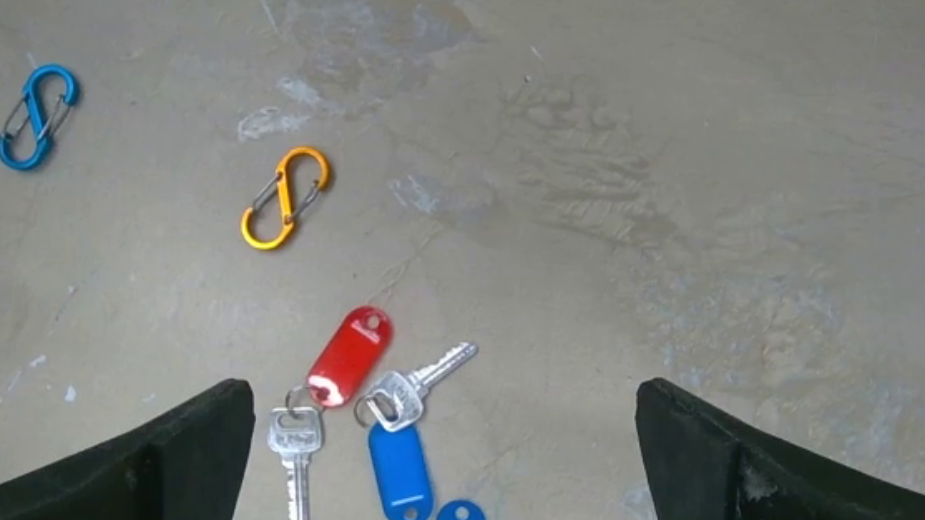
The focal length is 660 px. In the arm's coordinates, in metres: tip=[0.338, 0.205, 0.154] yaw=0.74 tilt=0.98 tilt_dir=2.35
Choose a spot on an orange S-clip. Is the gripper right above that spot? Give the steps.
Orange S-clip: pixel (291, 215)
Going straight down, the gripper lands at: (465, 386)
Gap right in the image ≈ -0.077 m
Gap up in the image ≈ 0.076 m
Image right, in the arm's axes = (cos(yaw), sin(yaw)) = (cos(0.74), sin(0.74)) = (0.738, 0.674)
Image up, in the arm's axes = (-sin(yaw), cos(yaw)) = (-0.674, 0.738)
Move = gap right · image right + gap up · image up = -0.077 · (0.738, 0.674) + 0.076 · (-0.674, 0.738) = (-0.108, 0.004) m
New position = tip + move = (0.338, 0.205) + (-0.108, 0.004) = (0.230, 0.209) m
Length of the move = √((-0.108)² + 0.004²) = 0.108 m
Lined up (within 0.02 m)? 0.108 ≥ 0.02, so no
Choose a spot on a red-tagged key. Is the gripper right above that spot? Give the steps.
Red-tagged key: pixel (361, 339)
Going straight down, the gripper lands at: (465, 386)
Gap right in the image ≈ -0.046 m
Gap up in the image ≈ 0.021 m
Image right, in the arm's axes = (cos(yaw), sin(yaw)) = (cos(0.74), sin(0.74)) = (0.738, 0.674)
Image up, in the arm's axes = (-sin(yaw), cos(yaw)) = (-0.674, 0.738)
Move = gap right · image right + gap up · image up = -0.046 · (0.738, 0.674) + 0.021 · (-0.674, 0.738) = (-0.048, -0.016) m
New position = tip + move = (0.338, 0.205) + (-0.048, -0.016) = (0.290, 0.189) m
Length of the move = √((-0.048)² + (-0.016)²) = 0.051 m
Lined up (within 0.02 m)? 0.051 ≥ 0.02, so no
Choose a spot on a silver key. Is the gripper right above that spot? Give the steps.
Silver key: pixel (294, 436)
Going straight down, the gripper lands at: (465, 386)
Gap right in the image ≈ -0.077 m
Gap up in the image ≈ -0.022 m
Image right, in the arm's axes = (cos(yaw), sin(yaw)) = (cos(0.74), sin(0.74)) = (0.738, 0.674)
Image up, in the arm's axes = (-sin(yaw), cos(yaw)) = (-0.674, 0.738)
Move = gap right · image right + gap up · image up = -0.077 · (0.738, 0.674) + (-0.022) · (-0.674, 0.738) = (-0.042, -0.068) m
New position = tip + move = (0.338, 0.205) + (-0.042, -0.068) = (0.296, 0.137) m
Length of the move = √((-0.042)² + (-0.068)²) = 0.080 m
Lined up (within 0.02 m)? 0.080 ≥ 0.02, so no
